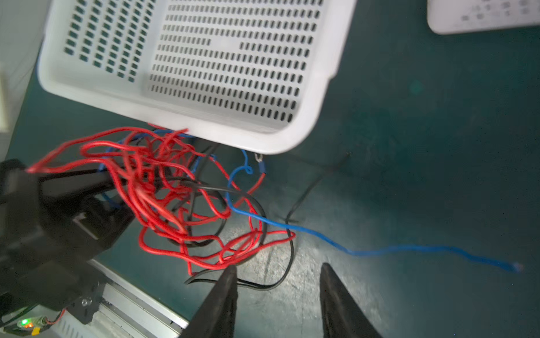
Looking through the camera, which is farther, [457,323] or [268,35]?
[268,35]

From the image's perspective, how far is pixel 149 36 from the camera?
31.6cm

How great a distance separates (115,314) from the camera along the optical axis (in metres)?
0.316

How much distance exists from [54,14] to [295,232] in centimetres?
37.7

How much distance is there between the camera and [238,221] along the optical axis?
0.855 feet

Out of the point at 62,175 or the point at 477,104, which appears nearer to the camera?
the point at 62,175

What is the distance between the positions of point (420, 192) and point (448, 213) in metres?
0.030

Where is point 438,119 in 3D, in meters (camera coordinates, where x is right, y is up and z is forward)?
(0.178, 0.049, 0.196)

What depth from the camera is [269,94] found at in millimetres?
255

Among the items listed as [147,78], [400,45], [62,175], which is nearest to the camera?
[62,175]

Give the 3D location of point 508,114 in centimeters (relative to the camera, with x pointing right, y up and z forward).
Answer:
(23.3, 4.9, 17.7)

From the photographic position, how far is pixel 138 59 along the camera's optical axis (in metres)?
0.314

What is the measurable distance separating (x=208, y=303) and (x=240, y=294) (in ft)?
0.685

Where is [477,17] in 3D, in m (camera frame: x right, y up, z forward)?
(0.188, 0.129, 0.163)

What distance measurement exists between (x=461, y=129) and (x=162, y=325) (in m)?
0.434

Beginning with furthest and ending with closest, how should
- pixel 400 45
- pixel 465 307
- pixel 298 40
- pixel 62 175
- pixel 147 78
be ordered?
pixel 147 78, pixel 298 40, pixel 400 45, pixel 465 307, pixel 62 175

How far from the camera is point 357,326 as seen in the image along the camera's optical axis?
6.0 cm

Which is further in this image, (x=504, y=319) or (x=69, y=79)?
(x=69, y=79)

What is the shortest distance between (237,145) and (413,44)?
22.6 centimetres

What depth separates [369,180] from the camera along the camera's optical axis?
0.213 m

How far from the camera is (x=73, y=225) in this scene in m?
0.142

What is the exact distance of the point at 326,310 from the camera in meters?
0.082

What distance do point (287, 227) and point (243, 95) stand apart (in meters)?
0.175
